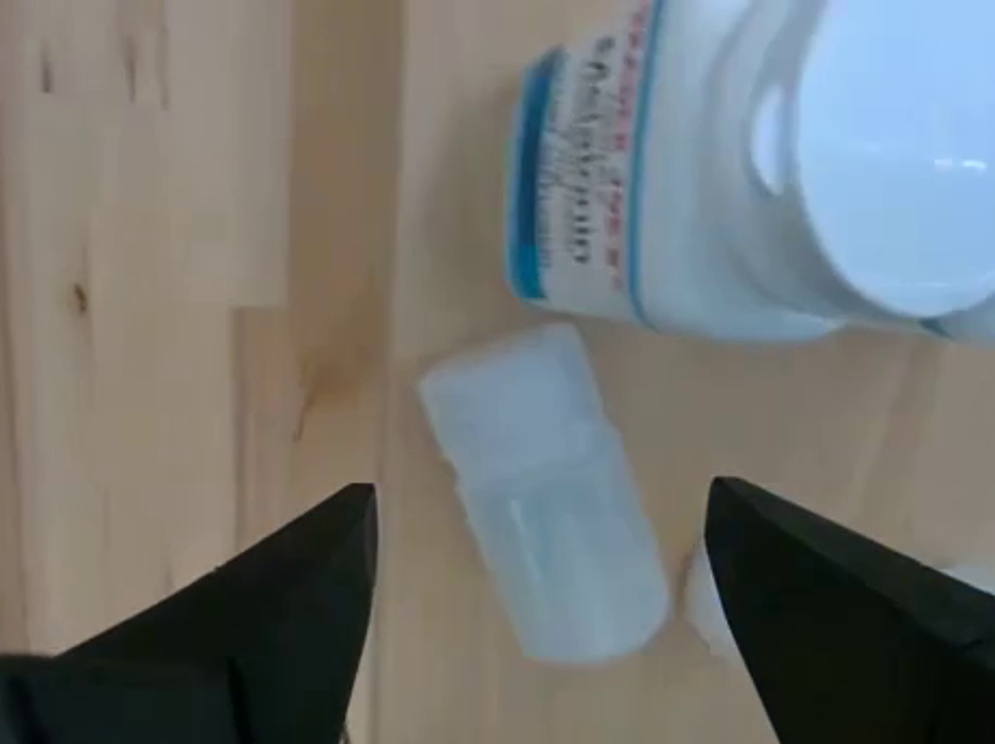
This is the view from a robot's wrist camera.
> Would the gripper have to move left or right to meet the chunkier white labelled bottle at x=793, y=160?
right
